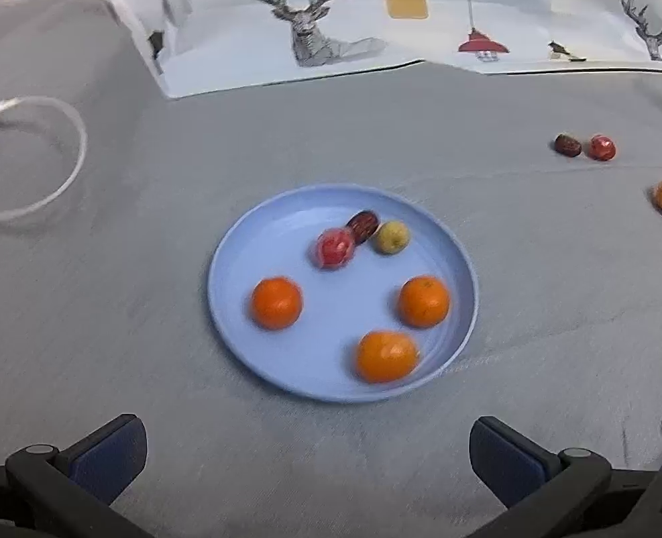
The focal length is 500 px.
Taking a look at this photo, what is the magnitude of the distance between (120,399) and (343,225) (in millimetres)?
230

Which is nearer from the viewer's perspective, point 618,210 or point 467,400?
point 467,400

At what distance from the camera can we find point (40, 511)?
0.226ft

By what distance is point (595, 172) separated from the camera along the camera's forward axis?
0.498 m

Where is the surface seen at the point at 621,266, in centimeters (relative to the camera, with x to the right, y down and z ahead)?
(27.3, -0.6, 41.3)

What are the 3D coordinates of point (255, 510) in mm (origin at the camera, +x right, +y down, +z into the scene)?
(-44, 144, 272)

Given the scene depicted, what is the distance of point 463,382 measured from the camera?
33.8 cm

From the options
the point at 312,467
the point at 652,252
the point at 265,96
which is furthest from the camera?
the point at 265,96

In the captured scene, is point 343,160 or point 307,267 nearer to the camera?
point 307,267

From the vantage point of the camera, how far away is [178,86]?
22.16 inches

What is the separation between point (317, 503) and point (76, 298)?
0.195 meters

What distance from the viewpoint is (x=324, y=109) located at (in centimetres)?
54.0

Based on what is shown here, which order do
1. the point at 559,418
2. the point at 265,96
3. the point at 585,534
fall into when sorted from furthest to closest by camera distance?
the point at 265,96, the point at 559,418, the point at 585,534

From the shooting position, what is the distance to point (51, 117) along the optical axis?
304 mm

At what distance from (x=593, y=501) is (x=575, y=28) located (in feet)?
2.664

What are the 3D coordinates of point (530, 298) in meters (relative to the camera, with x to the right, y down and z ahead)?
(0.164, 0.023, 0.387)

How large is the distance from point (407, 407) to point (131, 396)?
0.587 ft

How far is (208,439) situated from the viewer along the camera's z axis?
0.295 metres

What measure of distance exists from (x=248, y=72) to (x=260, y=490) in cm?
49.5

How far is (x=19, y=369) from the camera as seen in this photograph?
221 mm

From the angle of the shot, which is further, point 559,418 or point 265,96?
point 265,96

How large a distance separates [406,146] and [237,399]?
31.7 cm

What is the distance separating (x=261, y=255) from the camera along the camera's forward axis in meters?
0.390
